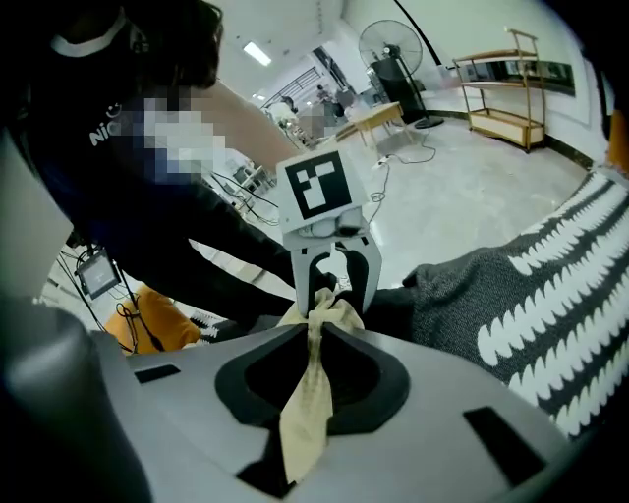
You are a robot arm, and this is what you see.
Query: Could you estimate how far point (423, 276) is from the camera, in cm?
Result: 17.7 centimeters, roughly.
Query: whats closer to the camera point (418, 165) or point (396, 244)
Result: Going with point (396, 244).
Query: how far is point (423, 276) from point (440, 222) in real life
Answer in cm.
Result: Approximately 68.1 centimeters.
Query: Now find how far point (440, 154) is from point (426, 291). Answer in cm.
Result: About 134.0 centimeters apart.
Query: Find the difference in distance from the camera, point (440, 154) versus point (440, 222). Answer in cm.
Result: Something like 21.1 centimeters.
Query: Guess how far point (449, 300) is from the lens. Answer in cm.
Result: It's about 13.9 centimeters away.
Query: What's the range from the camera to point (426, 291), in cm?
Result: Somewhere near 16.1 centimeters.
